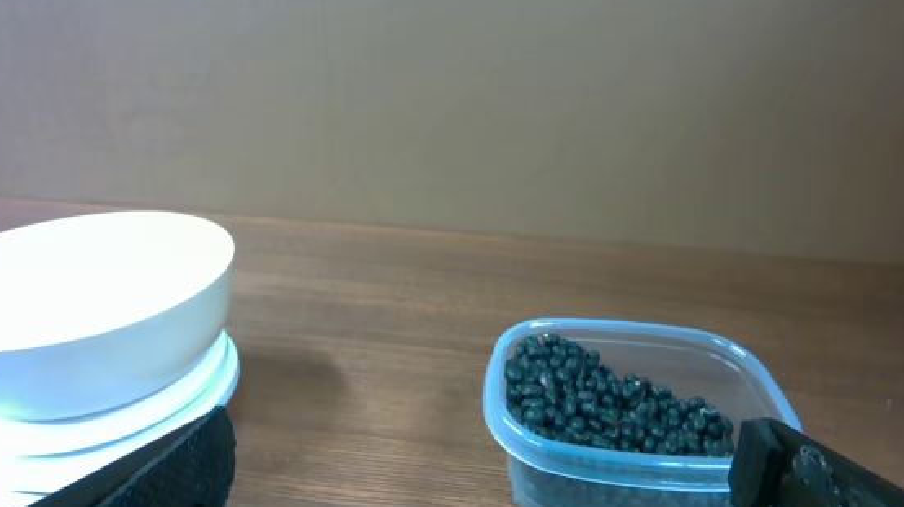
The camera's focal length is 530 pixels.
Is the white bowl located at [103, 284] at a distance of less than 700 mm from the tips of the gripper fingers? True or false? True
